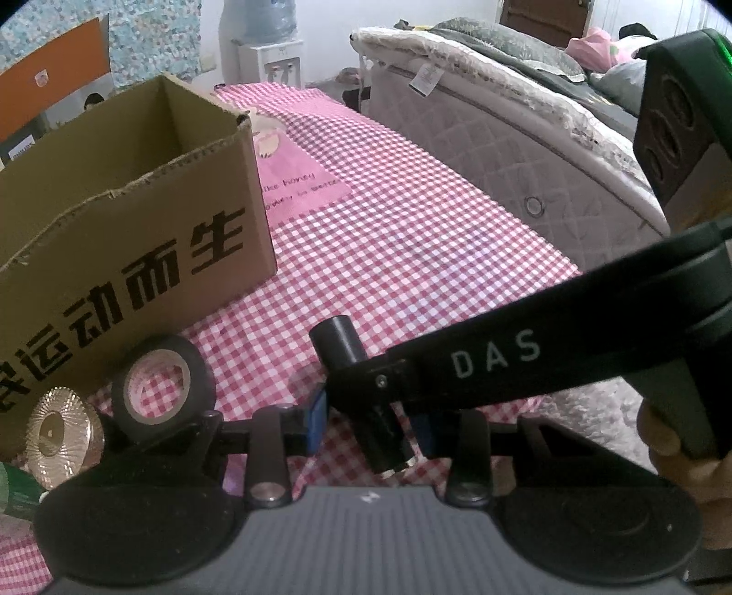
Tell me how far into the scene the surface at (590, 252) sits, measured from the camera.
447 mm.
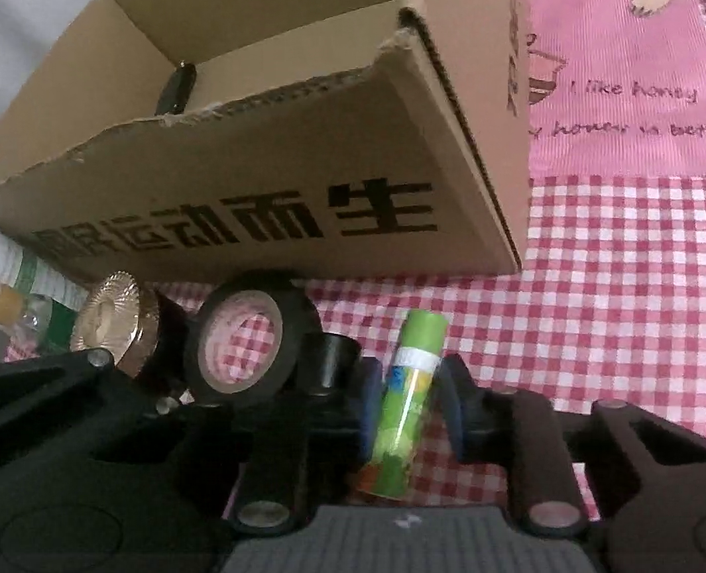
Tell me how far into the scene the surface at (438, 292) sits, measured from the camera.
181 mm.
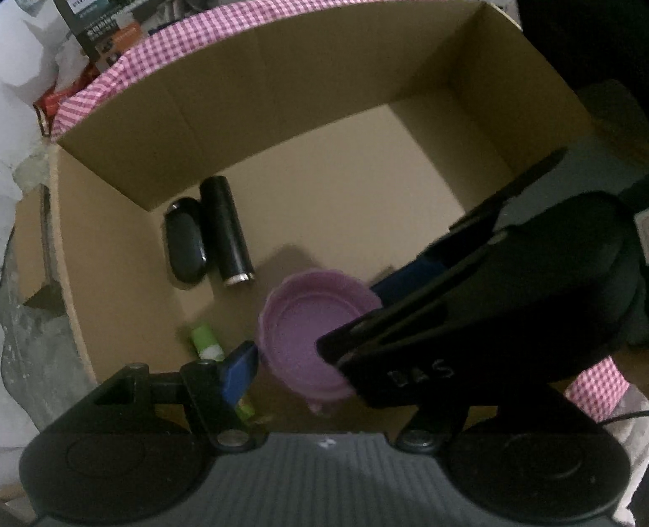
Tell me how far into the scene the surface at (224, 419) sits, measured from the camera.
65 mm.
